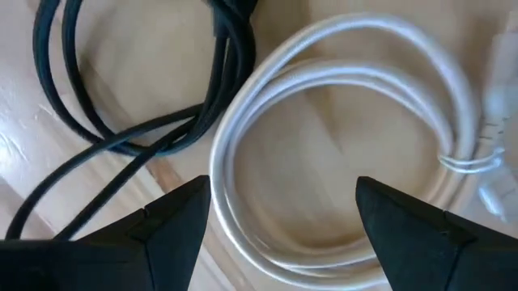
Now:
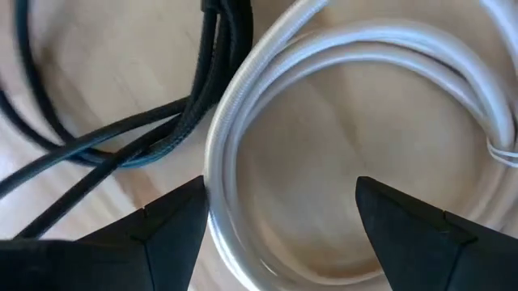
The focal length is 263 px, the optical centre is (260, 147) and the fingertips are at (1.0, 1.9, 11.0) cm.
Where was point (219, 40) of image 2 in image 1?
[228, 60]
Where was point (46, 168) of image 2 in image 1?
[92, 157]
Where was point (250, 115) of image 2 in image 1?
[252, 122]
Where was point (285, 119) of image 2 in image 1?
[280, 122]
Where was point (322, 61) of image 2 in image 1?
[312, 82]
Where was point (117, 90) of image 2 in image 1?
[145, 94]
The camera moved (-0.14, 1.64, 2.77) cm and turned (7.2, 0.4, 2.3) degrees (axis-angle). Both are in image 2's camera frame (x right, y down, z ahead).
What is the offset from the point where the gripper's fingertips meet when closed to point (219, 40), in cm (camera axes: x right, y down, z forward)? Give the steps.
Match in image 1: (228, 60)
Lens distortion: small
Without the rotation = (228, 60) rotated by (-7.2, -0.4, -2.3) degrees = (224, 97)
Parallax in y = 97 - 40 = 57 px
Pixels from centre = 97 - 147 = -50 px
Depth = (focal length × move down - pixels from centre × move ahead) / parallax = (263 × 1.64 - (-50) × 2.77) / 57 = (431.32 - (-138.5)) / 57 = 569.82 / 57 = 10.0 cm
Right of the camera = (x - centre x) × depth / focal length = (219 - 260) × 10.0 / 263 = -1.6 cm
Down from the camera = (y - centre y) × depth / focal length = (40 - 147) × 10.0 / 263 = -4.1 cm
From the fingertips = (right, down, depth) - fingertips = (-1.6, -4.1, 10.0) - (1.0, 1.9, 11.0) = (-2.6, -6.0, -1.0) cm
Is that point where the fingertips would close? no
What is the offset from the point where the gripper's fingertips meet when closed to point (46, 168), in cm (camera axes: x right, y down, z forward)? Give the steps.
Match in image 1: (92, 157)
Lens distortion: small
Without the rotation = (92, 157) rotated by (-7.2, -0.4, -2.3) degrees = (88, 197)
Parallax in x = 88 - 46 = 42 px
Pixels from centre = 88 - 260 = -172 px
Depth = (focal length × move right - pixels from centre × move ahead) / parallax = (263 × (-0.14) - (-172) × 2.77) / 42 = (-36.82 - (-476.44)) / 42 = 439.62 / 42 = 10.5 cm
Right of the camera ≈ -8.7 cm
Down from the camera ≈ 0.8 cm
From the fingertips = (right, down, depth) - fingertips = (-8.7, 0.8, 10.5) - (1.0, 1.9, 11.0) = (-9.7, -1.1, -0.5) cm
Is that point where the fingertips would close? no
